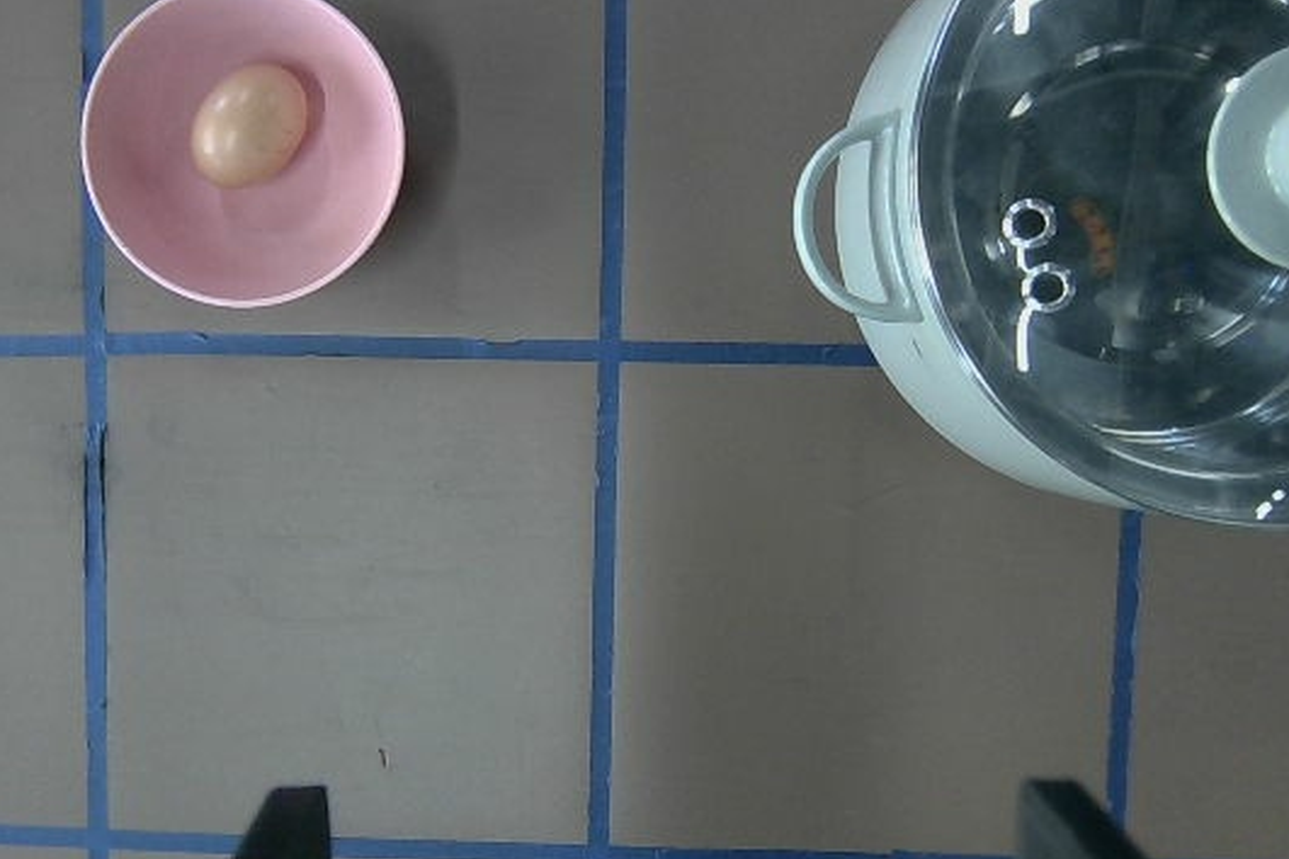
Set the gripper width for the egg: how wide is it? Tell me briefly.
Looks like 6.0 centimetres.
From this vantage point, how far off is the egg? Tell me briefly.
49.5 centimetres, roughly.
